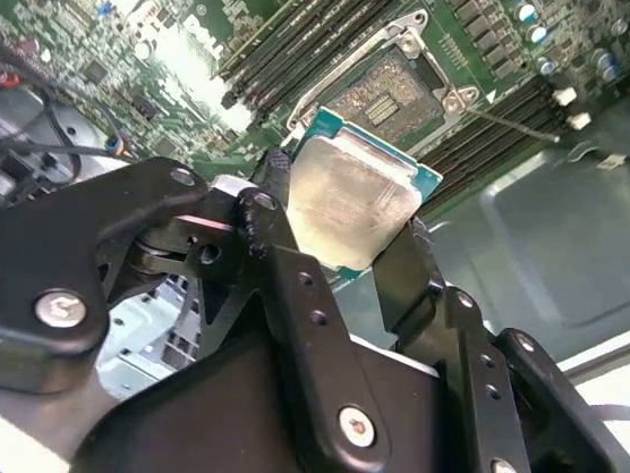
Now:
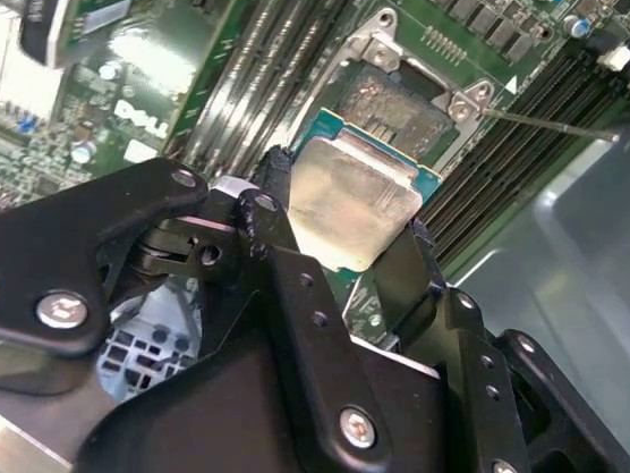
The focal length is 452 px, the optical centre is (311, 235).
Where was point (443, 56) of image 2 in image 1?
[451, 59]
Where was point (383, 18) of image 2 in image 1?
[418, 17]
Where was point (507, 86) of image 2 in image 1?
[487, 96]
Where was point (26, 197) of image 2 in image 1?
[71, 74]
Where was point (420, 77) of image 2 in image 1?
[430, 70]
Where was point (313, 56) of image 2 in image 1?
[358, 29]
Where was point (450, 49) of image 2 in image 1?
[457, 55]
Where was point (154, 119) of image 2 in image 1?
[214, 40]
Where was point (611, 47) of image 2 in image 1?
[564, 86]
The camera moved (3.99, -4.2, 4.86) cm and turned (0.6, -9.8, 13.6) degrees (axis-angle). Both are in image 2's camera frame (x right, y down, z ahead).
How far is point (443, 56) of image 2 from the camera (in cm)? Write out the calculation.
In image 1: (451, 59)
Lens distortion: small
With the camera's turn undone = (451, 59) rotated by (-0.6, 9.8, -13.6) degrees = (491, 15)
Parallax in x = 491 - 443 = 48 px
Pixels from centre = 491 - 311 = 180 px
Depth = (focal length * move right - pixels from centre * move ahead) / parallax = (452 * 3.99 - 180 * 4.86) / 48 = (1803.48 - 874.8) / 48 = 928.68 / 48 = 19.3 cm
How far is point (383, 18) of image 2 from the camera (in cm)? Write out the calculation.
In image 1: (418, 17)
Lens distortion: small
With the camera's turn undone = (418, 17) rotated by (-0.6, 9.8, -13.6) degrees = (445, -16)
Parallax in x = 445 - 383 = 62 px
Pixels from centre = 445 - 311 = 134 px
Depth = (focal length * move right - pixels from centre * move ahead) / parallax = (452 * 3.99 - 134 * 4.86) / 62 = (1803.48 - 651.24) / 62 = 1152.24 / 62 = 18.6 cm
